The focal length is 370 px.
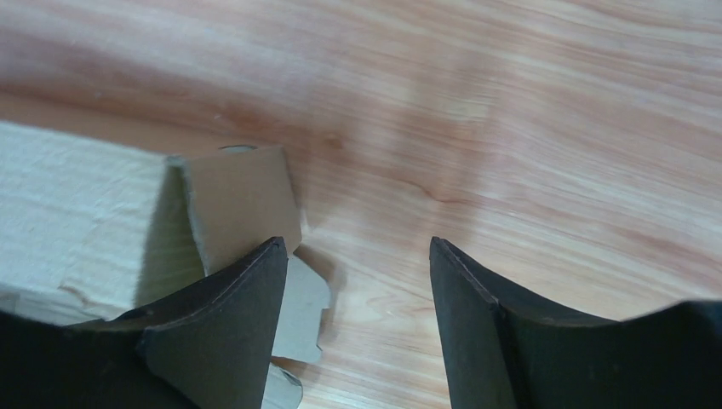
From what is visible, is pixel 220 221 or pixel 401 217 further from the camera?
pixel 401 217

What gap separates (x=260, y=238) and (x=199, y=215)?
1.54 inches

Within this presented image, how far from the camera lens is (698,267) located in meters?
0.181

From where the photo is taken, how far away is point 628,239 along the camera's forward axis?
0.182 meters

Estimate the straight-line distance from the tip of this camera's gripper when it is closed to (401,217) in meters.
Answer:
0.055

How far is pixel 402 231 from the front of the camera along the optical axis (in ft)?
0.647

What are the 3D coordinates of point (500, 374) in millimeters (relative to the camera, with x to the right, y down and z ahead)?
(28, 34, 72)

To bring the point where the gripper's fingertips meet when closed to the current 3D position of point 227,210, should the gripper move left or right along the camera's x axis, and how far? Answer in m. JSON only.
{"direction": "left", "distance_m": 0.040}

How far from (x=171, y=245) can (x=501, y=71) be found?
0.499ft

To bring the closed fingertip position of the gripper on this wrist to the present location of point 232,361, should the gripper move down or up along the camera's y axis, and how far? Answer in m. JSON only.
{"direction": "down", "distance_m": 0.020}

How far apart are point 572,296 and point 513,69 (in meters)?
0.124

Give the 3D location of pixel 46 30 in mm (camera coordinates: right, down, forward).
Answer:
(-162, -89, 188)

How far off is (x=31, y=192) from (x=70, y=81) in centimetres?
12.4

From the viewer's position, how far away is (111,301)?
103 millimetres

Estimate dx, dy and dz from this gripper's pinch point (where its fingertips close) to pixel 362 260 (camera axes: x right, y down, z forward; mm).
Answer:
(9, 15, 57)

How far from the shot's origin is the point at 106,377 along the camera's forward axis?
4.9 cm

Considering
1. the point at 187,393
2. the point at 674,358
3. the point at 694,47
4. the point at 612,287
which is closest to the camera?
the point at 674,358

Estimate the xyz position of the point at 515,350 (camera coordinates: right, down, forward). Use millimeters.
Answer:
(28, 26, 64)

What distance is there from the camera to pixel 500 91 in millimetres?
168

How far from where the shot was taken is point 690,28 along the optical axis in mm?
150

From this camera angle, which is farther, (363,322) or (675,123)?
(363,322)

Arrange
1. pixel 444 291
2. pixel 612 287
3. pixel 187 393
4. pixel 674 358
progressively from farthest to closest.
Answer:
pixel 612 287 > pixel 444 291 > pixel 187 393 > pixel 674 358

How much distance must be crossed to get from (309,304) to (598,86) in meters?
0.185

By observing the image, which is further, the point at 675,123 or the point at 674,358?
the point at 675,123

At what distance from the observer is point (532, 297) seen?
3.29 inches

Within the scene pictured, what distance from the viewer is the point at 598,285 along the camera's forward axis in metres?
0.192

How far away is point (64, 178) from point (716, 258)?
0.903ft
